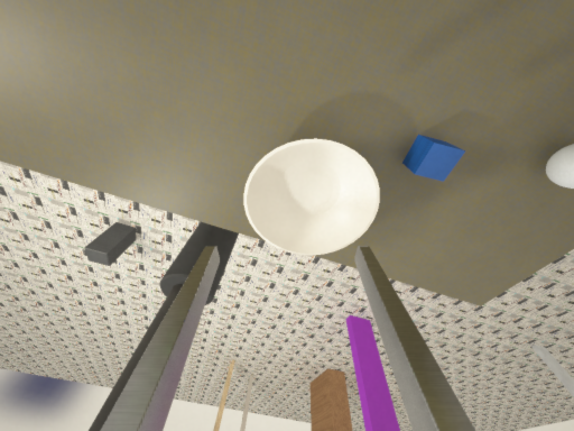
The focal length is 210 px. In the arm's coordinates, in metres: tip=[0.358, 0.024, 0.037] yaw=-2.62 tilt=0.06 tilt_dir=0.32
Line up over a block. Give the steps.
Block: pixel (432, 157)
Spot straight below the gripper: (293, 173)
Gap right in the image ≈ 0.125 m
Gap up in the image ≈ 0.029 m
Image right, in the arm's axes = (cos(yaw), sin(yaw)) = (cos(-2.62), sin(-2.62)) = (-0.867, -0.498)
Image up, in the arm's axes = (-sin(yaw), cos(yaw)) = (0.498, -0.867)
Move = gap right × image right + gap up × image up = 0.125 × (-0.867, -0.498) + 0.029 × (0.498, -0.867) = (-0.094, -0.087) m
Goal = tip + move = (0.358, 0.024) + (-0.094, -0.087) = (0.264, -0.063) m
Distance to move = √((-0.094)² + (-0.087)²) = 0.128 m
Already lined up (within 0.02 m)? 0.128 ≥ 0.02, so no
